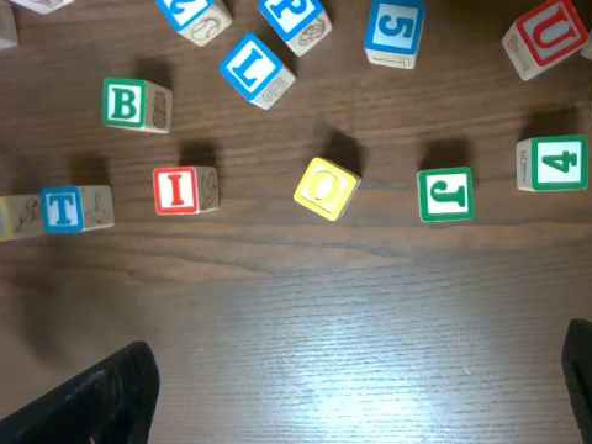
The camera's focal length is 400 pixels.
**Question:** If the green-faced cube located at (550, 156) were packed so it is in the same image column as the green cube located at (136, 100), would that mean pushing it right?
**Answer:** no

**Question:** If this photo were printed on thin paper and held up to a light, would the green-faced cube located at (550, 156) look to the right or left of the yellow-faced cube located at (328, 185) when seen from the back?
**Answer:** left

**Question:** In the camera image, is it false that the green cube located at (136, 100) isn't on the yellow-faced cube located at (328, 185)'s right?
**Answer:** no

